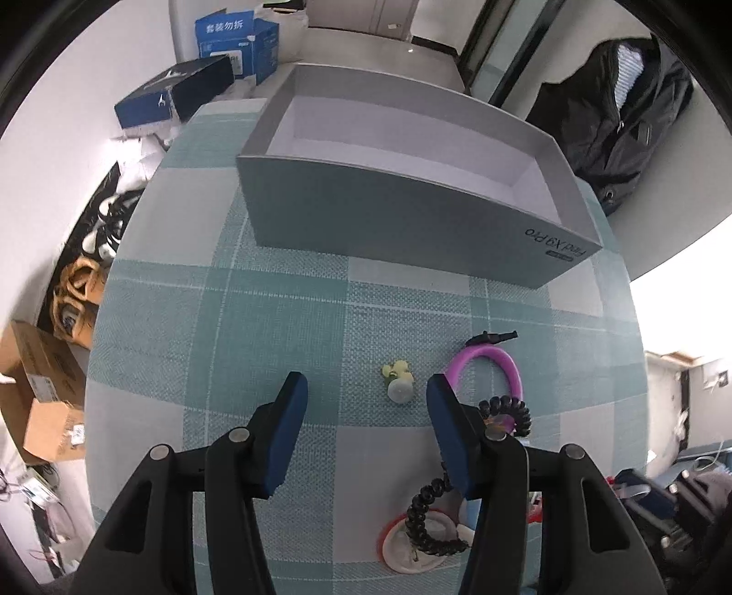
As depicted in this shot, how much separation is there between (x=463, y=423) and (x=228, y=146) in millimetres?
216

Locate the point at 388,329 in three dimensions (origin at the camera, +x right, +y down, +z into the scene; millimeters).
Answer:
(11, 8, 140)

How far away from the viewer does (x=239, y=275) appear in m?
0.134

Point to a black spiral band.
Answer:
[508,412]

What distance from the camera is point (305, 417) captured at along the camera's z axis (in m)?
0.119

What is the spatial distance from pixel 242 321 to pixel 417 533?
13.1cm

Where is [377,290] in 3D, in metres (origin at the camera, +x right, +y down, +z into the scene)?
(0.006, -0.011, 0.146)

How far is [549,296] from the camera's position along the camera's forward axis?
17.0 centimetres

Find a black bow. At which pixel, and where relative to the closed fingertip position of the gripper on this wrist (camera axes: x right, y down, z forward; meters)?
[482,338], offset (0.058, -0.022, 0.001)

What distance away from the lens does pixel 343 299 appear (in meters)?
0.141

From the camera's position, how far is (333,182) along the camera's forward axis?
96 mm

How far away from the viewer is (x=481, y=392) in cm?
13.9

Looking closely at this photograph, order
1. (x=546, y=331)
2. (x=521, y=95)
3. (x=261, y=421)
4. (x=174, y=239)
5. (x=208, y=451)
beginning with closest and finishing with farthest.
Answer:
(x=208, y=451) < (x=261, y=421) < (x=174, y=239) < (x=546, y=331) < (x=521, y=95)

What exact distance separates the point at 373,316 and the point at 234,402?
0.260ft

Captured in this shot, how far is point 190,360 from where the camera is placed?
11.5 centimetres

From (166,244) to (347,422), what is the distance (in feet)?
0.458

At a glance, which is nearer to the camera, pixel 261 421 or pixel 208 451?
pixel 208 451

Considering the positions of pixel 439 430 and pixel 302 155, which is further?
pixel 302 155

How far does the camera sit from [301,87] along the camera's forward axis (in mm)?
129

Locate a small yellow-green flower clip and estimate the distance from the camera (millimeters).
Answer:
[399,382], 129 millimeters

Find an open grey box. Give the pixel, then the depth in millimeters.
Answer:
(398, 228), 121 millimeters
